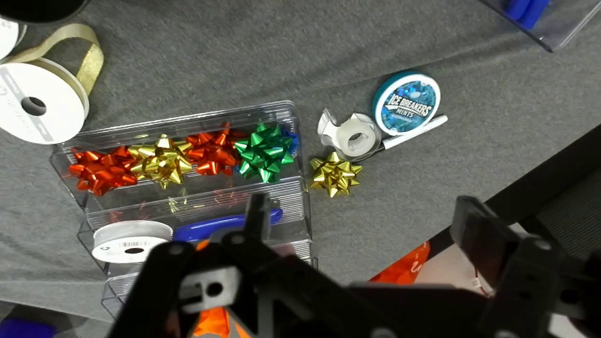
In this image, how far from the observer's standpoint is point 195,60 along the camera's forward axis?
1.113 ft

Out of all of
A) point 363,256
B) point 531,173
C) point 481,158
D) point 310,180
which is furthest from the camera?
point 531,173

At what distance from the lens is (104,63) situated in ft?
1.066

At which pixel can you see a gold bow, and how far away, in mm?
(335, 175), 432 mm

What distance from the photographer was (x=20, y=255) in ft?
1.481

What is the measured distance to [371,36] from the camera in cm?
36.0

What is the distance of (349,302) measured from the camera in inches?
3.10

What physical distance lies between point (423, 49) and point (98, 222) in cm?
41.4

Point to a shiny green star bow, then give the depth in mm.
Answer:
[265, 151], 371 mm

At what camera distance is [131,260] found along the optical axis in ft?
1.300

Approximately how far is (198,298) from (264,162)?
26.2 centimetres

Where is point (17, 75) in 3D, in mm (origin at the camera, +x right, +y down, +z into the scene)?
(-243, -82, 295)

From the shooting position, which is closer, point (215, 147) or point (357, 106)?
point (215, 147)

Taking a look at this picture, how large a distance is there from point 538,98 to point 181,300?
519mm

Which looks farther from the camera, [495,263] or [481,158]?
[481,158]

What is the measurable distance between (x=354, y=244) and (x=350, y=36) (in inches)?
13.61

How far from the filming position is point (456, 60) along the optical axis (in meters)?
0.397

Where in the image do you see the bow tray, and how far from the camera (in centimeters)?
[188,118], 37.3 centimeters

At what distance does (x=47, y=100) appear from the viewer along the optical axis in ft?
1.030

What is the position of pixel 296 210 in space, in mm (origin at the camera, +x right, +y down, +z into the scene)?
(-7, 55, 485)
